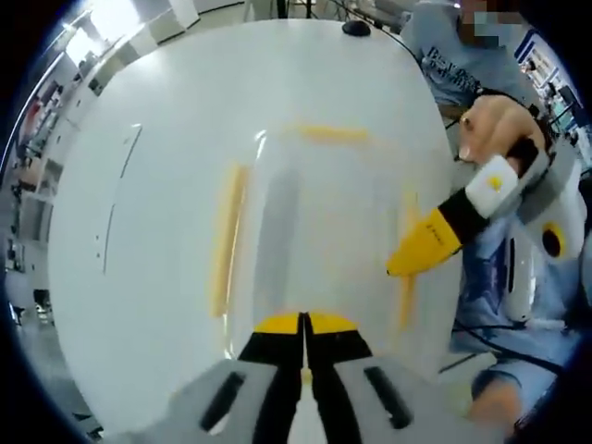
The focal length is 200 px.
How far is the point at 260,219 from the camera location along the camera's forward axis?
21.7 centimetres

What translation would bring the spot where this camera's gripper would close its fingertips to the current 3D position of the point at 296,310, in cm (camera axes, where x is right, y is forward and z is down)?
(-0.2, 7.1, 4.6)

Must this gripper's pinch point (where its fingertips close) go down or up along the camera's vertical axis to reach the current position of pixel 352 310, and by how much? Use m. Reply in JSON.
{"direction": "down", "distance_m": 0.048}

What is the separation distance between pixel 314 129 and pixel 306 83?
103 millimetres

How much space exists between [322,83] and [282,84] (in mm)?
65

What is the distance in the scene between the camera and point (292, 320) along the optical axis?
0.291 ft

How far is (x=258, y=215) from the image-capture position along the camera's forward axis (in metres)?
0.22

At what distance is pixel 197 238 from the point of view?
21.5 centimetres

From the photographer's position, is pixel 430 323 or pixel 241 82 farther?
pixel 241 82

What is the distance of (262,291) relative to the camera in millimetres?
201

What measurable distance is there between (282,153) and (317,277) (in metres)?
0.15

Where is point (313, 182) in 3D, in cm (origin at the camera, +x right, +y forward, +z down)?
(1.4, 22.4, -4.5)

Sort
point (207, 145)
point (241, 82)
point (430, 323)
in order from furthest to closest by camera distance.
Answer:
point (241, 82), point (207, 145), point (430, 323)

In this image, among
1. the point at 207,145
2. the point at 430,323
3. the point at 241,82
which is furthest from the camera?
the point at 241,82

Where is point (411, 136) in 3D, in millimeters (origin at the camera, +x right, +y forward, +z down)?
(164, 237, -126)

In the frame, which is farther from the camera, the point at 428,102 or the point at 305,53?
the point at 305,53

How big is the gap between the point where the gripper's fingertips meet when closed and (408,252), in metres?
0.08

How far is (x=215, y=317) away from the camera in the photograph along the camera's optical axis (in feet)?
0.64

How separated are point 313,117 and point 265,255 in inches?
7.58

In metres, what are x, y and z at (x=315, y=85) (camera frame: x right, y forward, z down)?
(0.024, 0.259, -0.218)

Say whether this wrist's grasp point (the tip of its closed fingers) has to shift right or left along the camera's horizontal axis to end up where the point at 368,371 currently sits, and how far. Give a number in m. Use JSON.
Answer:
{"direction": "right", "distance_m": 0.024}

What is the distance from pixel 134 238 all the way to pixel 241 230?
188 millimetres

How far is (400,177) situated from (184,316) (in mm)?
332

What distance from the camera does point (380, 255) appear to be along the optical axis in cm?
20.5

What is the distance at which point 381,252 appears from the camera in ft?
0.68

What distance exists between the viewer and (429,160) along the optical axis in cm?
22.9

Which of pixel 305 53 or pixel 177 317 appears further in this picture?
pixel 305 53
